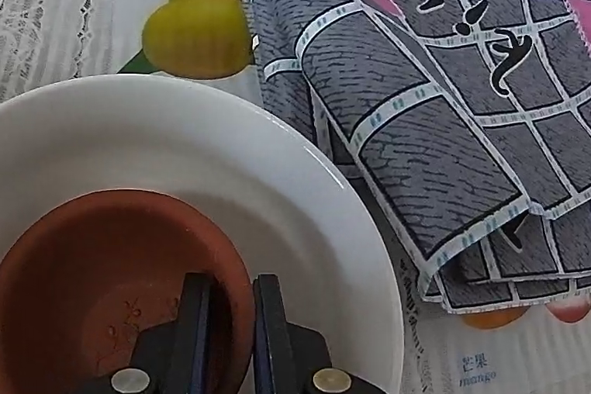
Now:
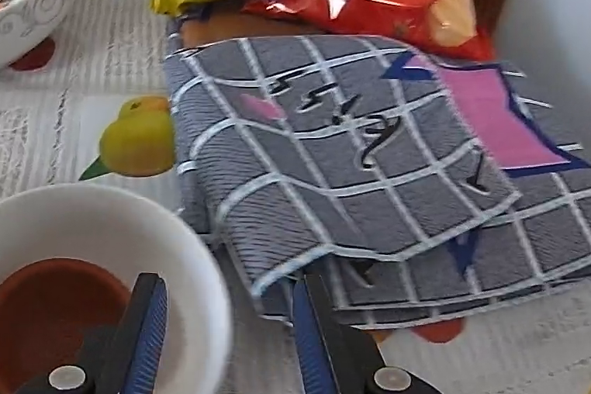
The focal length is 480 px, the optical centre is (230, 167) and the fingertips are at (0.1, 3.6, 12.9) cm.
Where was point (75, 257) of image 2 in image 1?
[130, 187]
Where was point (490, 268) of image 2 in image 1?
out of view
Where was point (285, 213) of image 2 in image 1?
[463, 144]
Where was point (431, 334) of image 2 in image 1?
[563, 312]
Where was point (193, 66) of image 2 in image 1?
out of view
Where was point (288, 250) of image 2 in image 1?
[479, 202]
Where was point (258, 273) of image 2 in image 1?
[440, 236]
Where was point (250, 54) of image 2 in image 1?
out of view
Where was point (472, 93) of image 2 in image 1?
out of view
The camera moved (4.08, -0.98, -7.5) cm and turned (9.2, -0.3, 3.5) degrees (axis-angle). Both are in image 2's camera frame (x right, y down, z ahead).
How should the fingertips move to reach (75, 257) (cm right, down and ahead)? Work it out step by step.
Same point in image 1: (130, 187)
Lens distortion: too large to triangulate
Depth ≈ 20.5 cm
Right of the camera ≈ -7.0 cm
Down from the camera ≈ 4.0 cm
From the fingertips = (right, down, depth) − fingertips = (-7.0, 4.0, 20.5) − (0.1, 3.6, 12.9) = (-7.1, 0.4, 7.6) cm
Between the fingers? no
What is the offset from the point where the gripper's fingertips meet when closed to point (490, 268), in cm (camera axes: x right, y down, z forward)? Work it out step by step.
Same point in image 1: out of view, so can't triangulate
Depth ≈ 22.7 cm
Right of the camera ≈ 14.0 cm
Down from the camera ≈ 5.4 cm
From the fingertips = (right, down, depth) − fingertips = (14.0, 5.4, 22.7) − (0.1, 3.6, 12.9) = (13.9, 1.8, 9.8) cm
Between the fingers? no
